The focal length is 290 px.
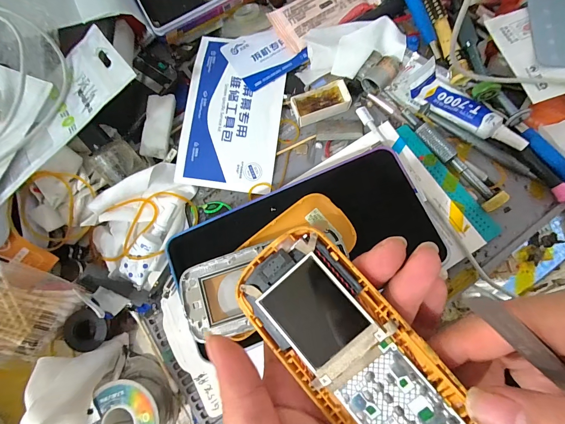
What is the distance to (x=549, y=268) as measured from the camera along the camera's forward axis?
0.701ft

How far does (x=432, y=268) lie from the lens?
4.69 inches

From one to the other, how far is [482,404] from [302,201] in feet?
0.48

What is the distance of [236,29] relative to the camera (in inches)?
10.46

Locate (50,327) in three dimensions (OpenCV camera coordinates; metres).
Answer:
(-0.166, 0.082, 0.205)

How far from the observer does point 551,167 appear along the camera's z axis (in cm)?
21.6

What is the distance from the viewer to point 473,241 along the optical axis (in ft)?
0.69

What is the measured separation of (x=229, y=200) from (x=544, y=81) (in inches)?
10.21

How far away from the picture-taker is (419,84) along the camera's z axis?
23.9 cm

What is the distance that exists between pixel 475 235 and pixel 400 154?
0.08 meters

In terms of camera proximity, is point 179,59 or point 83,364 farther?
point 179,59

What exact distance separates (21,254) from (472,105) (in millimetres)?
362

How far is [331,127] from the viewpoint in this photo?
0.817 ft

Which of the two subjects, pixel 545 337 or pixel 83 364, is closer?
pixel 545 337

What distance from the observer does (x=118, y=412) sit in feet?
0.63

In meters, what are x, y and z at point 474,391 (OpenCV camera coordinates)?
(0.075, 0.070, 0.112)

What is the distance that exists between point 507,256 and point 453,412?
5.77 inches

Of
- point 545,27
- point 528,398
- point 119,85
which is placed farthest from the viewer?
point 545,27

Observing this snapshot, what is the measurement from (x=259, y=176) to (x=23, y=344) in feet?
0.67

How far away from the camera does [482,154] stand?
0.23 metres

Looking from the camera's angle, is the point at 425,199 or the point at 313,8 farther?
the point at 313,8

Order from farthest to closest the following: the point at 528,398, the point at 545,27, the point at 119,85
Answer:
the point at 545,27 > the point at 119,85 > the point at 528,398

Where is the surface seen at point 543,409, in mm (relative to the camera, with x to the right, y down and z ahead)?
(93, 70, 102)
